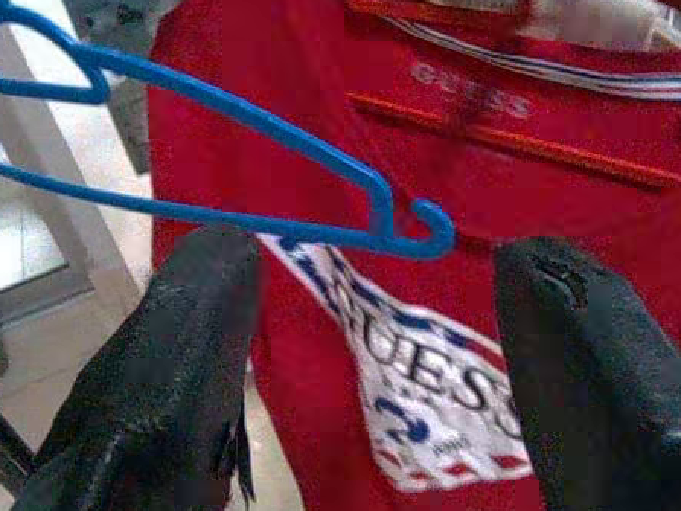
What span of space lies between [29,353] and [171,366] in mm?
1029

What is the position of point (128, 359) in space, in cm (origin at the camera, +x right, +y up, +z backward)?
(-2.3, -1.1, -6.8)

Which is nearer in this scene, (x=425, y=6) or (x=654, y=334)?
(x=654, y=334)

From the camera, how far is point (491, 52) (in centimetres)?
27.4

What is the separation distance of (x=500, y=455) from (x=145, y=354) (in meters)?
0.355

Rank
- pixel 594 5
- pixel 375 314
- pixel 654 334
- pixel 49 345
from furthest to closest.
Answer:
1. pixel 49 345
2. pixel 375 314
3. pixel 594 5
4. pixel 654 334

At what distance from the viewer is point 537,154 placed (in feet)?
0.912

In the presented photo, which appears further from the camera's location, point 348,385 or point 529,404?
point 348,385

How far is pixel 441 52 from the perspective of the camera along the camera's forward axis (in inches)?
11.17

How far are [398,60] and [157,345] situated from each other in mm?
251

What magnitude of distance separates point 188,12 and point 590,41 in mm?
199

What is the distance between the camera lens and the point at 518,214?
28.9cm

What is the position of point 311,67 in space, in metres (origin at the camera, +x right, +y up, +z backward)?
(-0.014, 0.093, -0.301)

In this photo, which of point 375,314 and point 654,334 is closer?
point 654,334

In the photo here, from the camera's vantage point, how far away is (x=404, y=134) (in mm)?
305

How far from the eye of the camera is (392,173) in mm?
305

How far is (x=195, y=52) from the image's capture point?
322mm

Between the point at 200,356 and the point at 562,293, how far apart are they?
0.150 ft

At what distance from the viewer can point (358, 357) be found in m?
0.411

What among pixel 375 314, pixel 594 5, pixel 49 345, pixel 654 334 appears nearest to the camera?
pixel 654 334

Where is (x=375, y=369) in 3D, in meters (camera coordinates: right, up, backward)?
(0.022, -0.072, -0.399)

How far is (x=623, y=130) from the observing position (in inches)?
10.35
